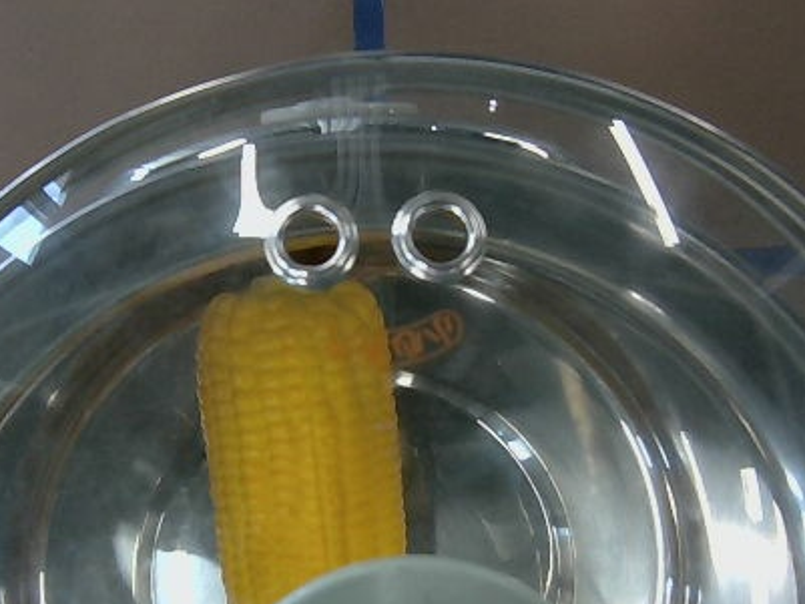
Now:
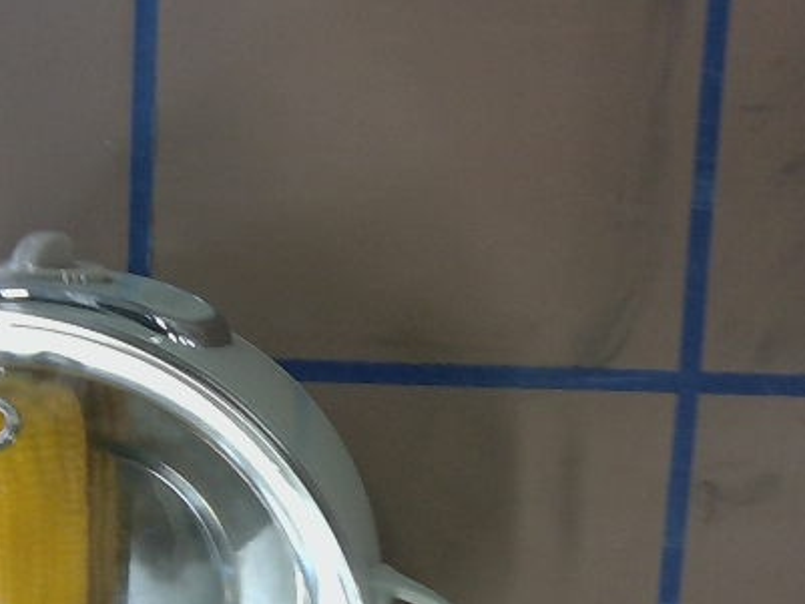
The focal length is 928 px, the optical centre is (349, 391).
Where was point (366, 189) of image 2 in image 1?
[661, 25]
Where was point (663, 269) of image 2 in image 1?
out of view
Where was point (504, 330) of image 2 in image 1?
out of view
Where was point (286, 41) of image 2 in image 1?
out of view
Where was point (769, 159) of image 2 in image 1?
out of view
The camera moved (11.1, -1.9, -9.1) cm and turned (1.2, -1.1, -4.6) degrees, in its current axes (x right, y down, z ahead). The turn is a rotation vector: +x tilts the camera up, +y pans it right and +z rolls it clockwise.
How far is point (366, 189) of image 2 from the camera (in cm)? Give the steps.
Match in image 1: (661, 25)
Lens distortion: small
Corrected for the turn = (661, 25) rotated by (-1.2, 1.1, 4.6) degrees = (706, 72)
Parallax in x = 706 - 366 = 340 px
Pixels from centre = 706 - 349 = 357 px
Depth = (focal length * move right - pixels from centre * move ahead) / parallax = (928 * 11.1 - 357 * (-9.1)) / 340 = (10300.8 - (-3248.7)) / 340 = 13549.5 / 340 = 39.9 cm
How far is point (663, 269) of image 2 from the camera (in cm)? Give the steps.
Match in image 1: out of view, so can't triangulate
Depth ~ 40.2 cm
